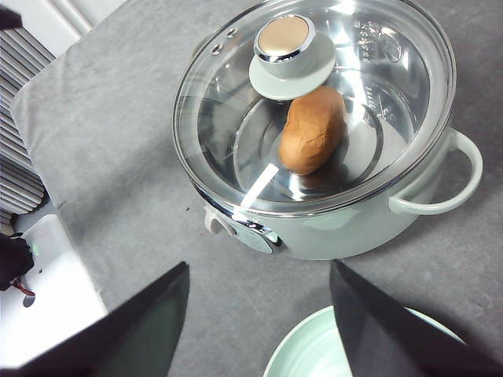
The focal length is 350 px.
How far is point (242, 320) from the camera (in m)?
0.37
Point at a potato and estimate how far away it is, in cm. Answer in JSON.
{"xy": [313, 129], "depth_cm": 32.6}
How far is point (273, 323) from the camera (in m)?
0.36
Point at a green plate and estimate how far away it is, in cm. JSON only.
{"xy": [311, 349], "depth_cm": 33.3}
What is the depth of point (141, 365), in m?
0.08
